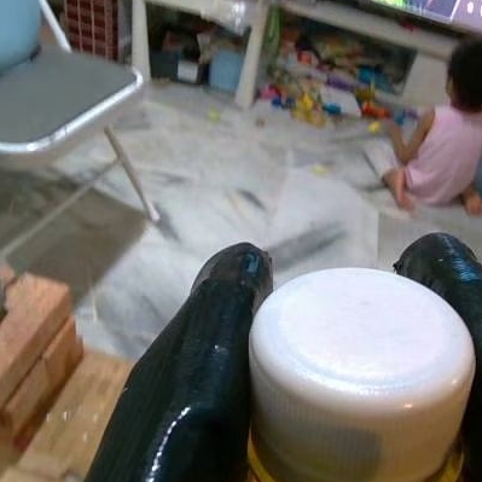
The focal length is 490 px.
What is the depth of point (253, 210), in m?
1.412
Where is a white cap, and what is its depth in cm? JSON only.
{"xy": [363, 358], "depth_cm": 6.0}
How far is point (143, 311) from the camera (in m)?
1.061
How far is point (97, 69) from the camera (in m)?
1.001
